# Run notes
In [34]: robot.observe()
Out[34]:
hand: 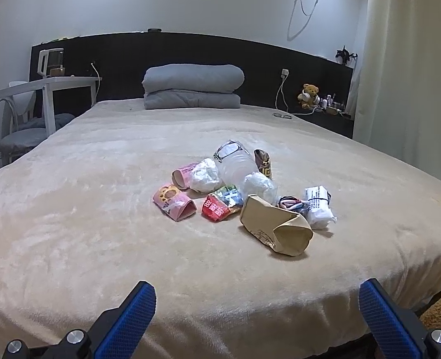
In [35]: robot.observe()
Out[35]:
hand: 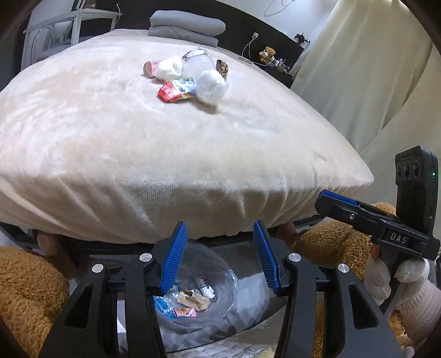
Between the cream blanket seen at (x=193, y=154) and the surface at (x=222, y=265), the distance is 36.2 cm.
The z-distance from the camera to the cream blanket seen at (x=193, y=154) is 19.3 cm.
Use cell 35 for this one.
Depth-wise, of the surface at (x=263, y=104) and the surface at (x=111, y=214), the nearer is the surface at (x=111, y=214).
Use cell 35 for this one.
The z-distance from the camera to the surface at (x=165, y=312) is 38.5 cm.
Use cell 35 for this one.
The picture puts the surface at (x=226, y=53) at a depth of 112.0 cm.
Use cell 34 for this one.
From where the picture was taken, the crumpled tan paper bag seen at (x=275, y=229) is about 29.4 cm away.
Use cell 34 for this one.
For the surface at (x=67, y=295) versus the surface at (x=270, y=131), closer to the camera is the surface at (x=67, y=295).
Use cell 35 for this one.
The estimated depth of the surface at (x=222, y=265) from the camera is 43.9 cm.
